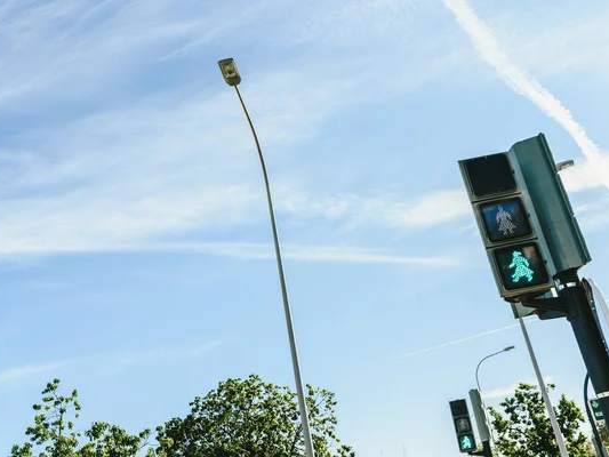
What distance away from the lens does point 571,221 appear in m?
5.34

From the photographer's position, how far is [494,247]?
476 centimetres

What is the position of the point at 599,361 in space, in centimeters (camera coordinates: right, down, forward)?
(235, 106, 490)

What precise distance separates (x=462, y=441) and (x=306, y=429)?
367cm

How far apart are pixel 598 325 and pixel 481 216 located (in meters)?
1.30

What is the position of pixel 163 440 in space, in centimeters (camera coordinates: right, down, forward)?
(-984, 1485, 4332)

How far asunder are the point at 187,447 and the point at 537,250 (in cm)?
4420

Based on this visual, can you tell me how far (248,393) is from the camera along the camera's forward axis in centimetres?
4478

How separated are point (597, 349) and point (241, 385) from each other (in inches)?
1659

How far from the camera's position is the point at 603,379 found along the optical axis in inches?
189

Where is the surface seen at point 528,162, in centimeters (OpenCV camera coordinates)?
(199, -58, 547)

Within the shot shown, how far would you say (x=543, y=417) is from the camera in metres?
50.2

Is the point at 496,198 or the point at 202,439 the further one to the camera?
the point at 202,439

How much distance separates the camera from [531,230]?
4.80m

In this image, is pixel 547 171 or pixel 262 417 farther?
pixel 262 417

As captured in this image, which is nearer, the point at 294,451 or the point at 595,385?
the point at 595,385

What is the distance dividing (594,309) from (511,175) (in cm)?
128

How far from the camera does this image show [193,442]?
44.6 metres

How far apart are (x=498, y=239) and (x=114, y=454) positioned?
1681 inches

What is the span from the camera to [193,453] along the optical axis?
43834 millimetres

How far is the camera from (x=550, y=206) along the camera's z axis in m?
5.38
